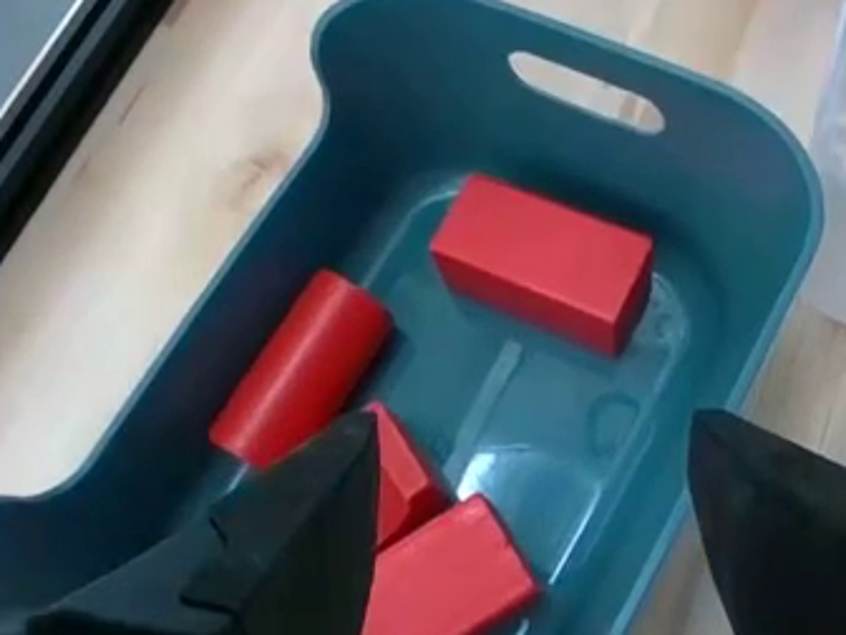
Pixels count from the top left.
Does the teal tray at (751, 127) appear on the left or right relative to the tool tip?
Right.
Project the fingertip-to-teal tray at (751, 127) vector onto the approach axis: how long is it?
0.101 m.
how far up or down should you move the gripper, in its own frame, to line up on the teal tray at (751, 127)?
0.030 m up.
